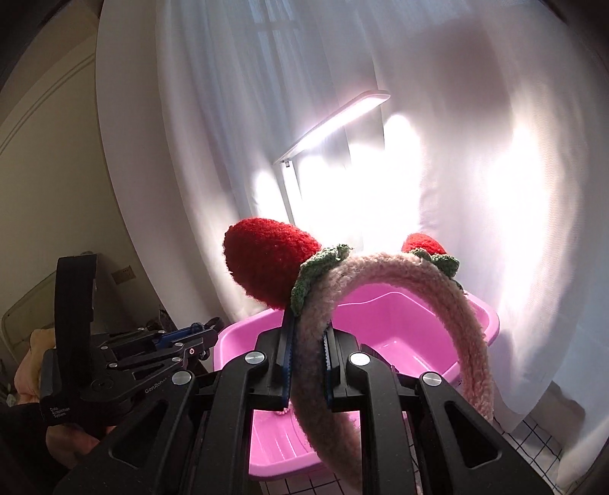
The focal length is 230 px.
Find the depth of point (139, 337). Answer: 16.7 cm.
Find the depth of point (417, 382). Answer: 6.6 cm.
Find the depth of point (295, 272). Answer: 11.4 cm.
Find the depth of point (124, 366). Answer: 11.3 cm.
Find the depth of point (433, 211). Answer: 30.1 cm.
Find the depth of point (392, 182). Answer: 35.4 cm.
